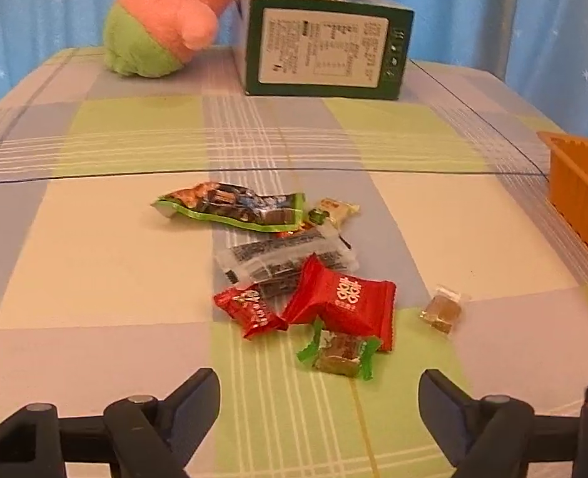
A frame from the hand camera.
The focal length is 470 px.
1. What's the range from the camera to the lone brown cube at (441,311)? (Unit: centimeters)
About 28.4cm.
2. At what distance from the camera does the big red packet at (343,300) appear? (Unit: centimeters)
It's 26.5cm away.
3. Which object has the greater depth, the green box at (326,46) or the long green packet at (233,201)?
That would be the green box.
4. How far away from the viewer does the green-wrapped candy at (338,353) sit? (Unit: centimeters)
The depth is 24.8cm.
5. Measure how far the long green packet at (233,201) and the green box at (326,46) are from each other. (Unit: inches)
Around 11.4in.
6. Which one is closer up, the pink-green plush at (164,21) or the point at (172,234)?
That's the point at (172,234).
